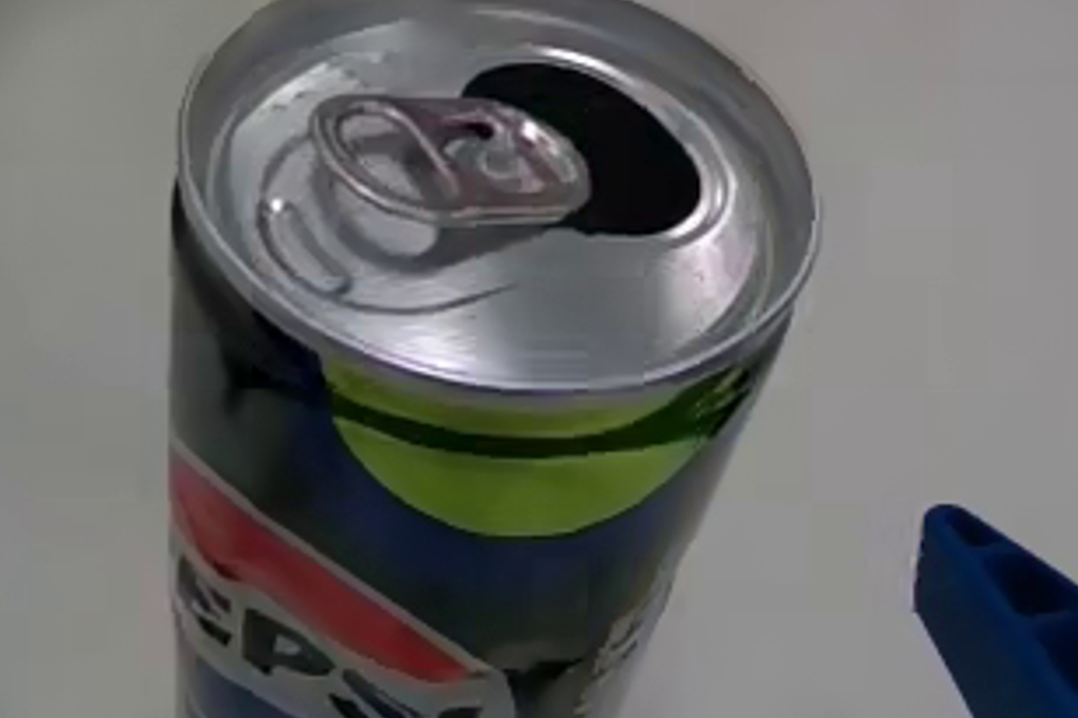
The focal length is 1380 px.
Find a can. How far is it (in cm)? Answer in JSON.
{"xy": [456, 348], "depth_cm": 9.8}
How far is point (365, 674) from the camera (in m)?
0.12
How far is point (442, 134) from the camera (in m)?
0.11
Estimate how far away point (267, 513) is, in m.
0.11
